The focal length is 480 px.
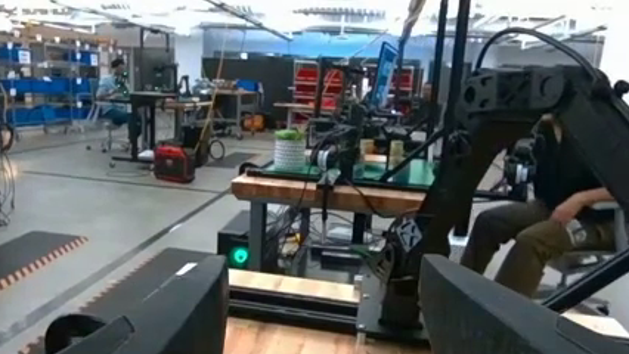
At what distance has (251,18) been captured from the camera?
5609 millimetres

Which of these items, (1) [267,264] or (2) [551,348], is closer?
(2) [551,348]

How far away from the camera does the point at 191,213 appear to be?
14.051 ft

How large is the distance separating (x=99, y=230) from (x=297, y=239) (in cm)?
195.2

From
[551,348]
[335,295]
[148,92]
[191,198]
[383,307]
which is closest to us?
[551,348]

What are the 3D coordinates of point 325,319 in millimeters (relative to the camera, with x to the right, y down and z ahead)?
(16, 216, 719)

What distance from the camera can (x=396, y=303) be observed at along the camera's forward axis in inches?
27.27

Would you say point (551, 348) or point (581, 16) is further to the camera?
point (581, 16)

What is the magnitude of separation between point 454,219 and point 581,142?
0.717 ft

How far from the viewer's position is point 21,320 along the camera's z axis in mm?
2257

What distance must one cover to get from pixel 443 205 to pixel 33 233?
12.149 ft

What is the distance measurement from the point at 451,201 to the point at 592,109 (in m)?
0.211

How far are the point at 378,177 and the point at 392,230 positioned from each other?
1.126 meters

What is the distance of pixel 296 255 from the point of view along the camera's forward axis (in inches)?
94.30

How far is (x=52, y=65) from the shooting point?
18.628 feet

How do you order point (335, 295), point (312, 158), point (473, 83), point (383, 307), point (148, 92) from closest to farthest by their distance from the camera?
point (473, 83), point (383, 307), point (335, 295), point (312, 158), point (148, 92)

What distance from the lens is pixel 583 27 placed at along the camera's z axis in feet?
16.207

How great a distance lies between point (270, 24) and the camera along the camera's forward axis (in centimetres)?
561.4

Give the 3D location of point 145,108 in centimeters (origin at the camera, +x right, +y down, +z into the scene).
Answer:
(-211.6, -85.4, 588.9)

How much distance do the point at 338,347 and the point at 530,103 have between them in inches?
16.27

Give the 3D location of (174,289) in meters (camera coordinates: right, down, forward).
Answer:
(-0.024, 0.020, 0.082)

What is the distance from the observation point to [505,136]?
1.711 ft

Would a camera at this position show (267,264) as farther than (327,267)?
No
